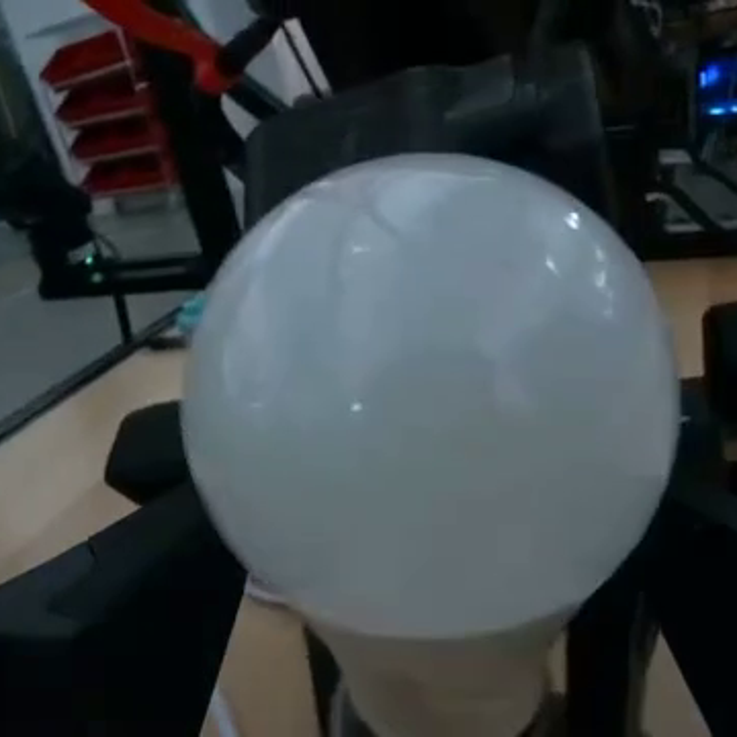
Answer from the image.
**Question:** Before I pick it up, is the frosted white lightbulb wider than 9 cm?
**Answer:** no

